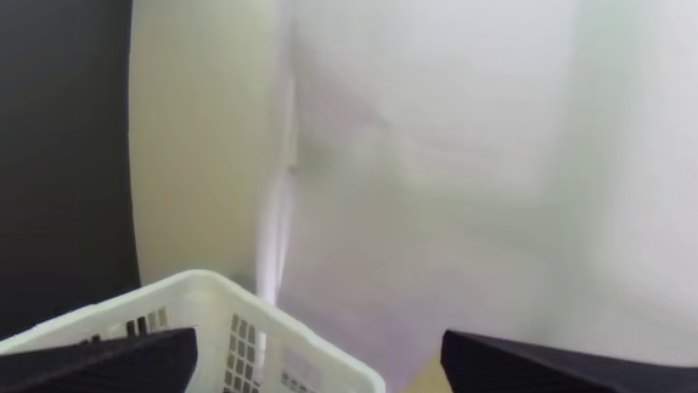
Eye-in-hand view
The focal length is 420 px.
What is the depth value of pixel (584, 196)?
52.4 cm.
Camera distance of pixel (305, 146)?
74.6 cm.
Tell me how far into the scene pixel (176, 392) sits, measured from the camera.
8.7 cm.
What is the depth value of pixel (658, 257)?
47.5 cm.
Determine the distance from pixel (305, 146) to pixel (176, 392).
67.4 cm.
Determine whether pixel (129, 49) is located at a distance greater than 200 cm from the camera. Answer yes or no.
No.
